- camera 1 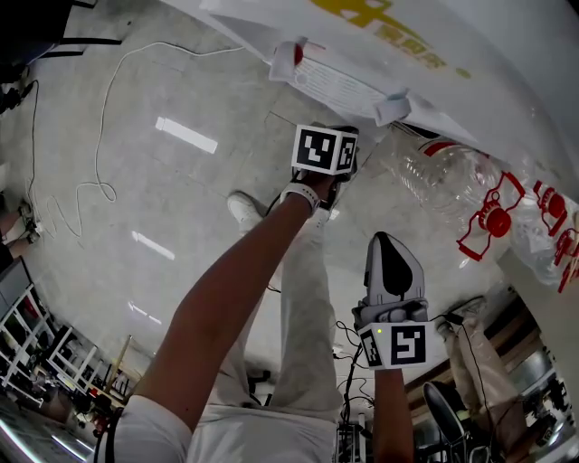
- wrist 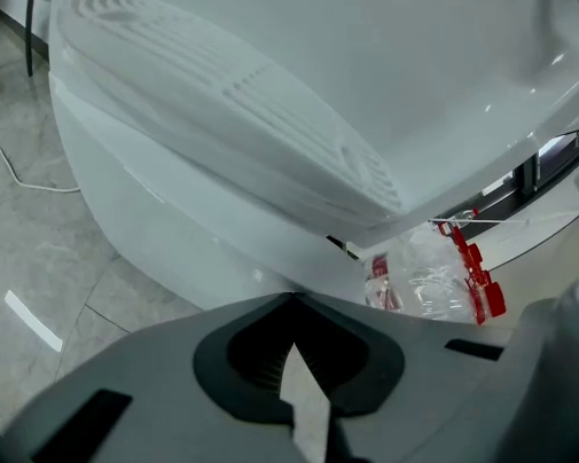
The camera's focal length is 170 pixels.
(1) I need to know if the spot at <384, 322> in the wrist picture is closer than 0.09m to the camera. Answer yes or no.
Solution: Yes
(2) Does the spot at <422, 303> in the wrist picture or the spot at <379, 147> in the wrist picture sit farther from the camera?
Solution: The spot at <422, 303> in the wrist picture
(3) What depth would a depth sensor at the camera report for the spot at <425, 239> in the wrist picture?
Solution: Around 0.440m
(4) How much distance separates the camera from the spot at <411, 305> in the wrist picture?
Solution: Around 0.289m
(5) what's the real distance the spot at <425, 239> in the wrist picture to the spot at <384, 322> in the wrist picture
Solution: Around 0.522m
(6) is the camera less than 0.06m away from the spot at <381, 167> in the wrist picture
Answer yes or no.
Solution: No
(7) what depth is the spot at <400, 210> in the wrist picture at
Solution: Around 0.094m
